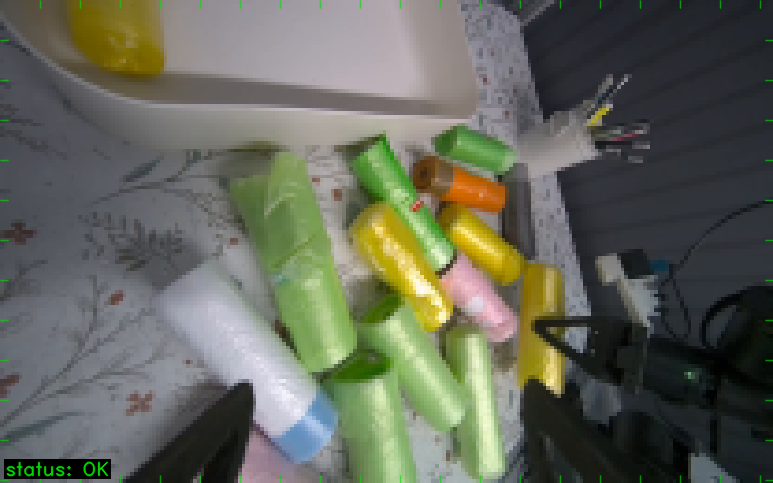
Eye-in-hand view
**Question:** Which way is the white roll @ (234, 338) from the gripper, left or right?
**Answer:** left

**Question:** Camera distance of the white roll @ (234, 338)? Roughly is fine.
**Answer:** about 17 centimetres

